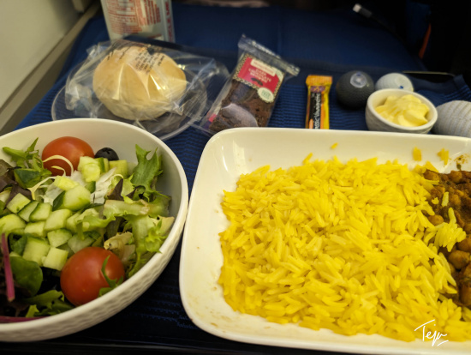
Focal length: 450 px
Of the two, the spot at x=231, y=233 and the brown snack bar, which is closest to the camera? spot at x=231, y=233
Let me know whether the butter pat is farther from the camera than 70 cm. nope
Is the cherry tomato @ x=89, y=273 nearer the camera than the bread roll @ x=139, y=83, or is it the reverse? cherry tomato
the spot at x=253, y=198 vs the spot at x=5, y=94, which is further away spot at x=5, y=94
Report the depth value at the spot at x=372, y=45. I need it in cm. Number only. 50.4
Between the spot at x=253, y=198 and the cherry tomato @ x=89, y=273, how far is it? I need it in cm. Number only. 12.5
